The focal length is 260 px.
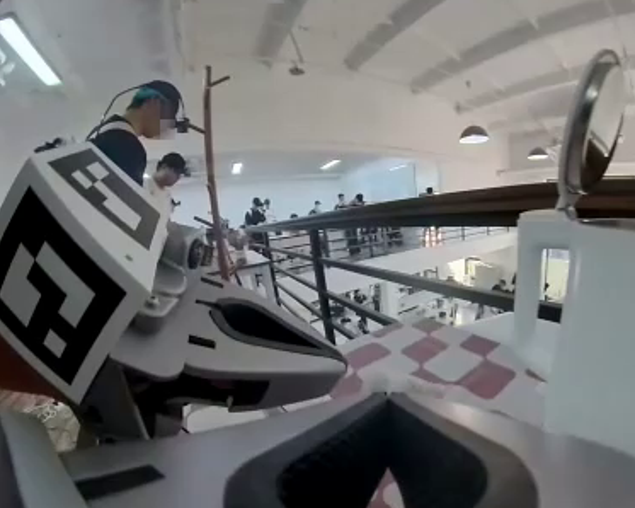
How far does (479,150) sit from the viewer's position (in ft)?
18.26

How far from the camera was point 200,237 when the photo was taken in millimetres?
148

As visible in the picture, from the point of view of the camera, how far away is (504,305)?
42.7 centimetres

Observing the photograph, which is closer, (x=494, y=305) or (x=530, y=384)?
(x=530, y=384)

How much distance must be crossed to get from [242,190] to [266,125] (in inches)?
80.11

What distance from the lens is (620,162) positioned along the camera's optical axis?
8.946 feet

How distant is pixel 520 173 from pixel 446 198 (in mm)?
7032

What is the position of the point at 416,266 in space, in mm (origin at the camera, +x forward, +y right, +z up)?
(5409, 2185, -277)

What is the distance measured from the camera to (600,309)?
0.10m

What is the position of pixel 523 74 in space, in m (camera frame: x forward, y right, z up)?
(3.249, 3.584, 3.579)

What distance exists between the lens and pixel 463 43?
305.9 centimetres

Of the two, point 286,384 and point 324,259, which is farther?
point 324,259

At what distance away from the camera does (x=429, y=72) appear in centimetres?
408.2

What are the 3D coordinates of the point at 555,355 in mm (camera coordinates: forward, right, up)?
(161, 218, -97)

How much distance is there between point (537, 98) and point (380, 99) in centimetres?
342.2

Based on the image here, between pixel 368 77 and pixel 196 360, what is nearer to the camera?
pixel 196 360

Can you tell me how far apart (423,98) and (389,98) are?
88.5 cm

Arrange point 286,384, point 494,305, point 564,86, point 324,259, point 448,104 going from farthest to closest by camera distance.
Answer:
point 448,104, point 564,86, point 324,259, point 494,305, point 286,384

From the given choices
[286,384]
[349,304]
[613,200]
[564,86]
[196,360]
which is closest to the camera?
[196,360]

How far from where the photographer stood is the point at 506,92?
3.85 m

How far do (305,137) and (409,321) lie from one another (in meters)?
4.43

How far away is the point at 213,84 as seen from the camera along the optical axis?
1.04 meters

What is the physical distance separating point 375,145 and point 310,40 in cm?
223.3
